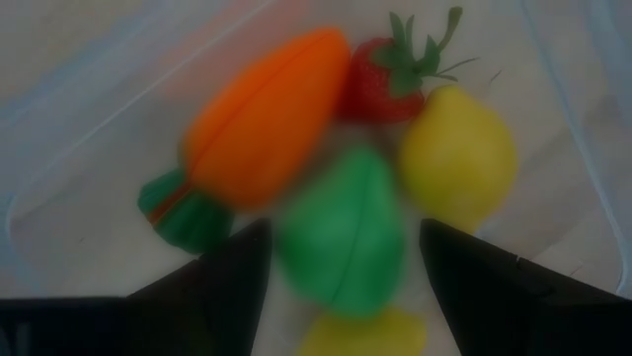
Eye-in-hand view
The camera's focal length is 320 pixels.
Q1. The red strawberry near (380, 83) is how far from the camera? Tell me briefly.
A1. Approximately 10.9 centimetres.

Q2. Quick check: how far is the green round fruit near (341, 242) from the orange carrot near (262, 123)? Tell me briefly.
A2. Around 4.5 centimetres.

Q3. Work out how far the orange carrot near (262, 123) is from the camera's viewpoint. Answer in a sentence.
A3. It's about 9.9 centimetres away.

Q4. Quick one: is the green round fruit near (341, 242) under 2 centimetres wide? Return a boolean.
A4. false

